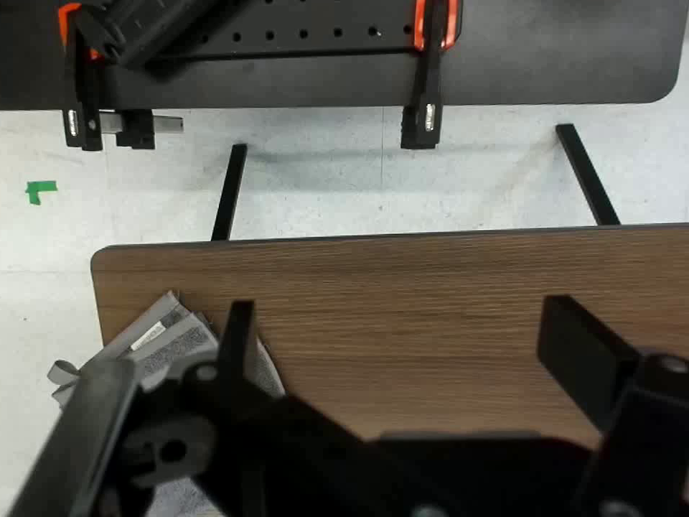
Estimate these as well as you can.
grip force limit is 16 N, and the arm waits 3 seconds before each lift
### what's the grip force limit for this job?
16 N

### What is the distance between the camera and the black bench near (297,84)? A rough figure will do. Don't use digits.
forty-three centimetres

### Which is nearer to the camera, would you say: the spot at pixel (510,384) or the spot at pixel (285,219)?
the spot at pixel (510,384)

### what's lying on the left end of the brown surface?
a folded grey cloth

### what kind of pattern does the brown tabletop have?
wood grain

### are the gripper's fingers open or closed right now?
open

